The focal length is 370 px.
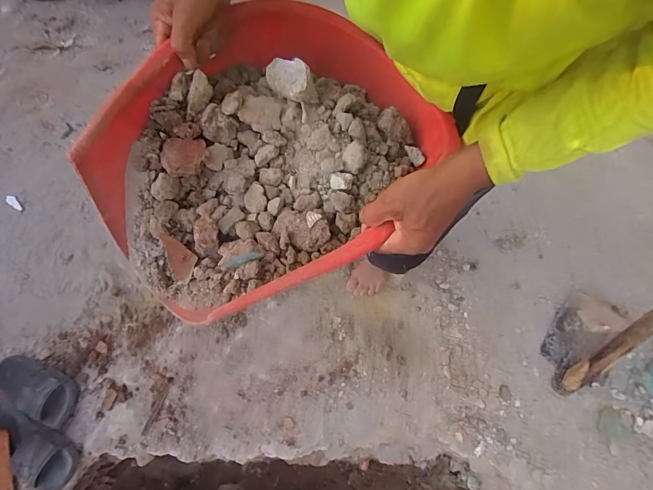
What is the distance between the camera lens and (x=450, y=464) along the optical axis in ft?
3.49

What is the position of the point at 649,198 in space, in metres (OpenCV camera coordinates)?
(0.987, -0.143, 1.148)

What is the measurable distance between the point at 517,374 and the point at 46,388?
1209mm

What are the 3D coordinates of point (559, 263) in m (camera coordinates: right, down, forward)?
(0.679, 0.054, 1.097)

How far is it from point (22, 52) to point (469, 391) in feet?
6.18

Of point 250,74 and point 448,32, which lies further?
point 250,74

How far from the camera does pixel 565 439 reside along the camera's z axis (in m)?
0.95

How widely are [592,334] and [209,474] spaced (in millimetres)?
1340

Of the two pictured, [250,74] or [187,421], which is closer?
[250,74]

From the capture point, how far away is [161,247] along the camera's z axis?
1.465 ft

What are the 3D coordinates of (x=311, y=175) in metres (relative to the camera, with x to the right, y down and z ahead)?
(-0.019, -0.087, 0.459)

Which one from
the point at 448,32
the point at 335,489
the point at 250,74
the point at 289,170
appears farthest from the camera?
the point at 335,489

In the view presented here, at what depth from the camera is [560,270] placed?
1.09 meters

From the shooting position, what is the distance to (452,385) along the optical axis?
100.8cm

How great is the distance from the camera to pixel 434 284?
1097 millimetres

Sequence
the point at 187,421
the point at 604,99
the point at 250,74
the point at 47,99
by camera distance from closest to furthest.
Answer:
the point at 604,99
the point at 250,74
the point at 187,421
the point at 47,99

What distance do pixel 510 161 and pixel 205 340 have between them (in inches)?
36.61

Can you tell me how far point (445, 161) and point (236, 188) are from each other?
0.24 metres

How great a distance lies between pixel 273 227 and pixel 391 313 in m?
0.72

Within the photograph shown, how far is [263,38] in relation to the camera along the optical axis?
1.661 feet

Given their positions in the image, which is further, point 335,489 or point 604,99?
point 335,489

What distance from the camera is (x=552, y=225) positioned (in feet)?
3.75

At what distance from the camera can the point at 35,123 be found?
125.0 centimetres
